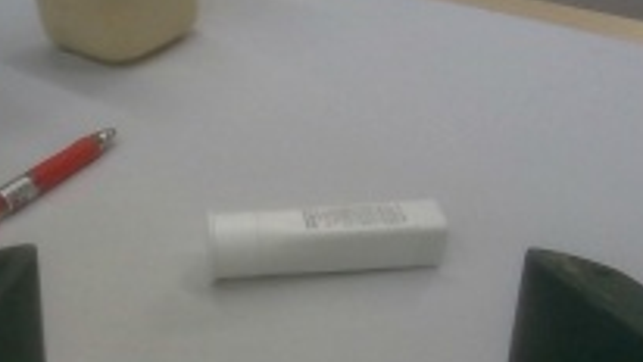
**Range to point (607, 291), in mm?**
87 mm

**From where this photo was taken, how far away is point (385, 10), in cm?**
49 cm

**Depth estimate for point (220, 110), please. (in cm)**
37 cm

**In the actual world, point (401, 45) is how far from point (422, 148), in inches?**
5 in

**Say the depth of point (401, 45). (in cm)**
45 cm

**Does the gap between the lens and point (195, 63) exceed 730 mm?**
No

